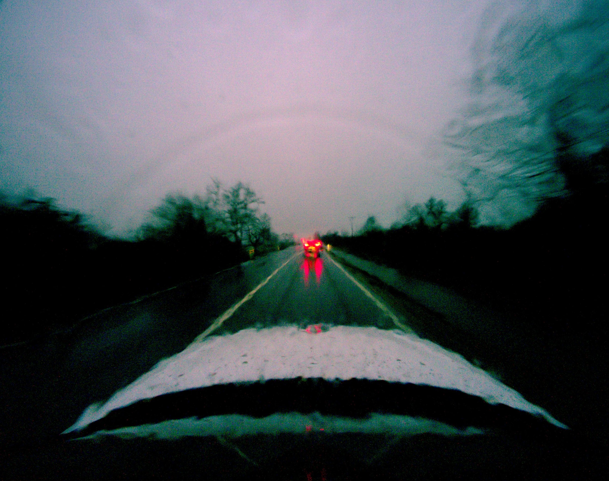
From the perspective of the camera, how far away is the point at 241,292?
23.4 ft

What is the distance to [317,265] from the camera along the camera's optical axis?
839 inches

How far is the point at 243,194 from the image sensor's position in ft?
94.9

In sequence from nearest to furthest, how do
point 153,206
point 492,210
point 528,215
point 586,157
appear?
1. point 586,157
2. point 492,210
3. point 528,215
4. point 153,206

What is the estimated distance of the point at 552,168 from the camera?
1069 cm

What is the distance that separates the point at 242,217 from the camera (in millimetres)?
28110

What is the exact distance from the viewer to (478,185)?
40.1 feet

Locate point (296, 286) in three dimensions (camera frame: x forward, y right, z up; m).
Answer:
(7.52, -0.41, -1.55)

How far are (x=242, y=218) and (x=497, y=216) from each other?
23.3m

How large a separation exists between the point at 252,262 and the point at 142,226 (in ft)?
33.0

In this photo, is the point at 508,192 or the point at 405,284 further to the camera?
the point at 508,192

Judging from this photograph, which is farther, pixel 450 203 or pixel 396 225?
pixel 396 225

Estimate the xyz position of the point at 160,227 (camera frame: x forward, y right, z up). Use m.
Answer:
(16.64, -10.82, 0.82)

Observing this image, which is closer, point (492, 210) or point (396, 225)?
point (492, 210)

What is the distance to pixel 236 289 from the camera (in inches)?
277

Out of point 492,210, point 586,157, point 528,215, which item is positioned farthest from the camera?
point 528,215

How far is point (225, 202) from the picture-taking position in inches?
1107

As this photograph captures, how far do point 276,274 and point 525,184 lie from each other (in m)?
13.3

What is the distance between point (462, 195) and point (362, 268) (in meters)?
6.81

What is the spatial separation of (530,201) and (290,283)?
13.0 m

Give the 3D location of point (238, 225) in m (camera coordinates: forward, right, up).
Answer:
(29.42, -9.10, 1.75)

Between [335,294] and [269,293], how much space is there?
6.37 ft

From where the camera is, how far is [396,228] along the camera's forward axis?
16.6 meters
